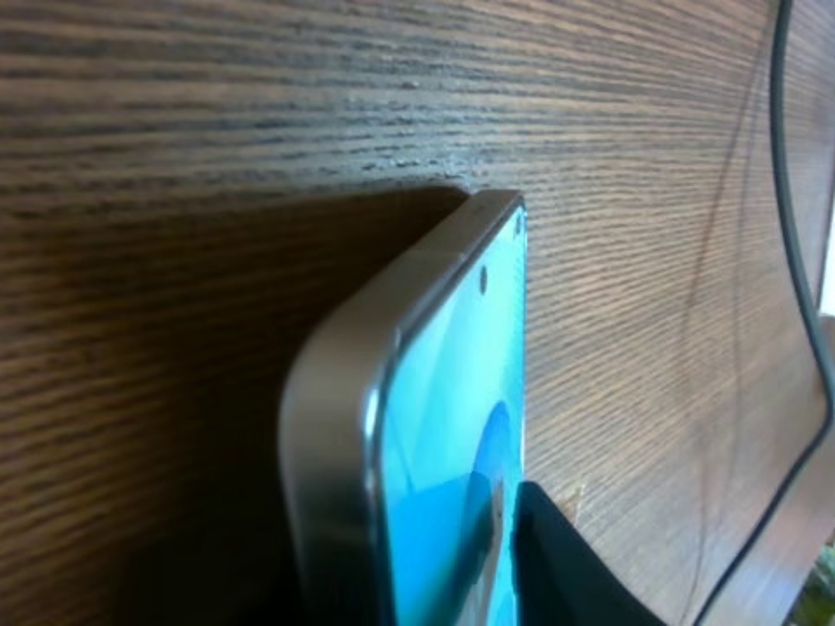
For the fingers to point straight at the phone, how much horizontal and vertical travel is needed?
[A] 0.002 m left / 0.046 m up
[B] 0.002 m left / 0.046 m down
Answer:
[A] 0.002 m left / 0.046 m up
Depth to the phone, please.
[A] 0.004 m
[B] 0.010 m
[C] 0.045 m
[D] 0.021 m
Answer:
[C] 0.045 m
